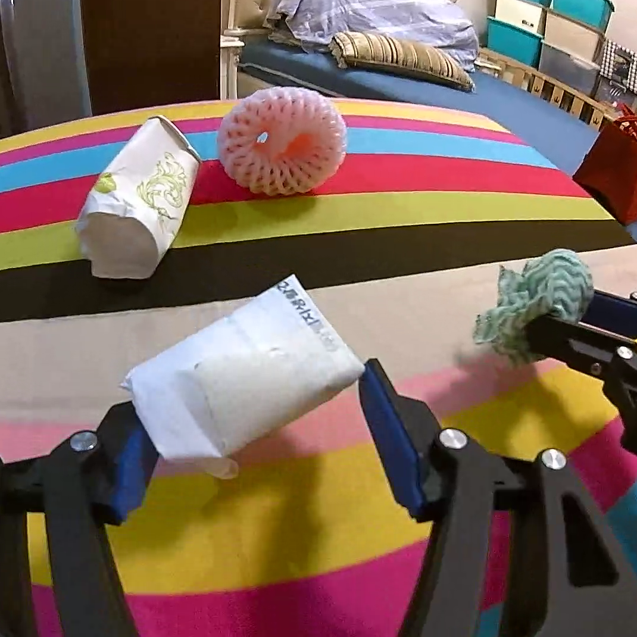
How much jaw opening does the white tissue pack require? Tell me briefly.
Close to 35 mm.

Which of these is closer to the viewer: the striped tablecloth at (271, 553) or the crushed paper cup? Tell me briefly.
Closer: the striped tablecloth

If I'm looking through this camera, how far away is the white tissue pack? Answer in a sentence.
The camera is 97 mm from the white tissue pack.

